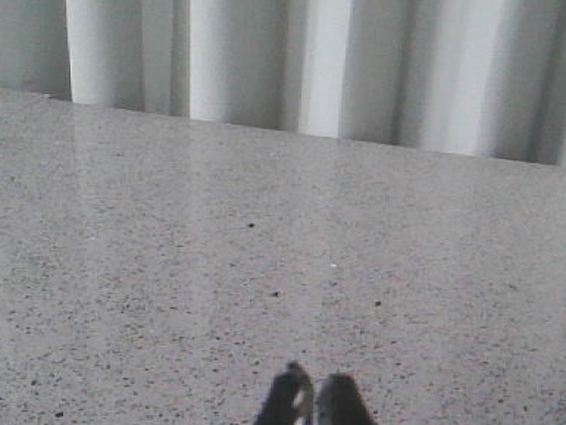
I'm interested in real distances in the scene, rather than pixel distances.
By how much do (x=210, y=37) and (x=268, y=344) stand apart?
38.0cm

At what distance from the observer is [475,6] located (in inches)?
24.05

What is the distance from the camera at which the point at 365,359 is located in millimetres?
363

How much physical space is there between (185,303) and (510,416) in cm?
18.1

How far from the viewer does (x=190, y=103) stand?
0.710 meters

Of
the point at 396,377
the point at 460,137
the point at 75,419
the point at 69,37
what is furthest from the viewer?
the point at 69,37

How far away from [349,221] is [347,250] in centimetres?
4.6

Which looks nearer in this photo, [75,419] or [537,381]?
[75,419]

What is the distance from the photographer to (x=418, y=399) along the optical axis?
0.336 m

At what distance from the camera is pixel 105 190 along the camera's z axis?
53.4cm

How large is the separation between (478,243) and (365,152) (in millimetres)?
183

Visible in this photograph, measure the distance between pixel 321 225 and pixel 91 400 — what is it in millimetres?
221

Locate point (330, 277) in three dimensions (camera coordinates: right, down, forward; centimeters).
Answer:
(2.9, 4.0, 43.7)

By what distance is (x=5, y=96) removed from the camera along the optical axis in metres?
0.723

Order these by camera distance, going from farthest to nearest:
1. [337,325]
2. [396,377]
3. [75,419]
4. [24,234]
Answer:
[24,234]
[337,325]
[396,377]
[75,419]

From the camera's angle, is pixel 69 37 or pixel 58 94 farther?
pixel 58 94

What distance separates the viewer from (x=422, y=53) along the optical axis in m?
0.652

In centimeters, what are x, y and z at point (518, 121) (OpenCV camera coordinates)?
(21.6, -8.4, 65.5)

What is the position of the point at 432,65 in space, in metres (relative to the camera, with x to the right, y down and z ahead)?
(0.136, -0.133, 0.651)

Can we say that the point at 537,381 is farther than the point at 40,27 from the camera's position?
No

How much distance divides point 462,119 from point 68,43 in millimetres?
396

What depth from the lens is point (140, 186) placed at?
54.6 centimetres

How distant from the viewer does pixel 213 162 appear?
1.966 feet
